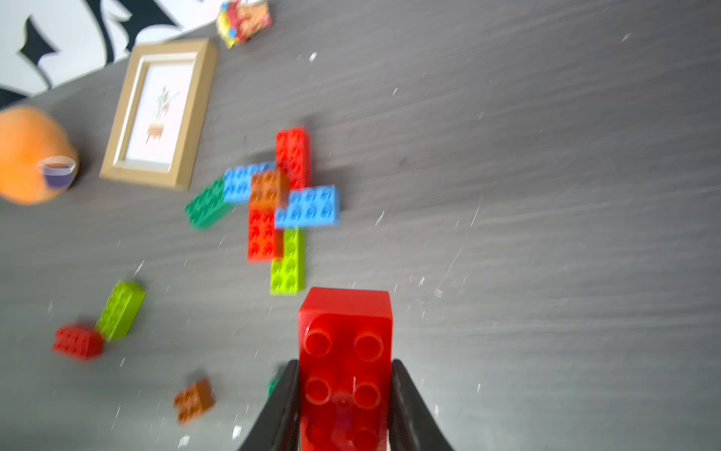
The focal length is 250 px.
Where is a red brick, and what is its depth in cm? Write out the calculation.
Position in the image: (78, 341)
Edges: (55, 335), (103, 345)
Size in the image = sqrt((103 - 55)^2 + (345 - 335)^2) = 49 px
Actual size: about 7.1 cm
Depth = focal length * actual size / size in the image = 250 * 7.1 / 49 = 36.2 cm
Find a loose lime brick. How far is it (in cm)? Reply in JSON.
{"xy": [119, 310], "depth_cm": 33.5}
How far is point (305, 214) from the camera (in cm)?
24.5
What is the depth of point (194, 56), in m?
0.355
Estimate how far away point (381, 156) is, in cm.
27.5
